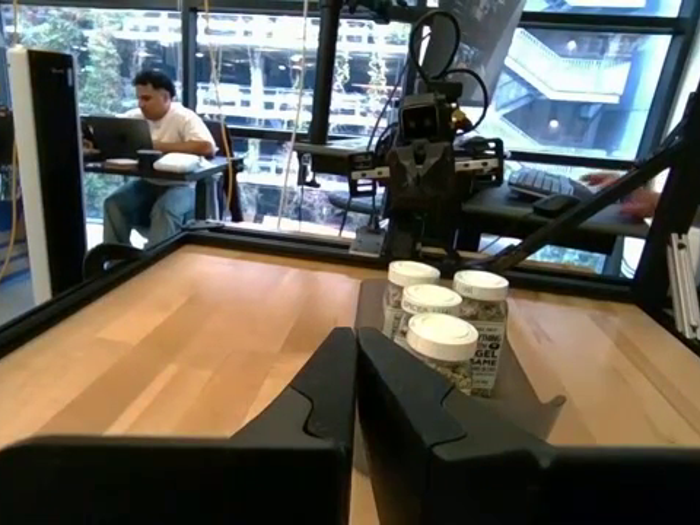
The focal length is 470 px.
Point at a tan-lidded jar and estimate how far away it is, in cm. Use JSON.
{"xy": [441, 336], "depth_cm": 29.5}
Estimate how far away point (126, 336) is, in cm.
49.3
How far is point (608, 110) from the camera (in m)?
3.233
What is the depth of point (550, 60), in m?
3.203
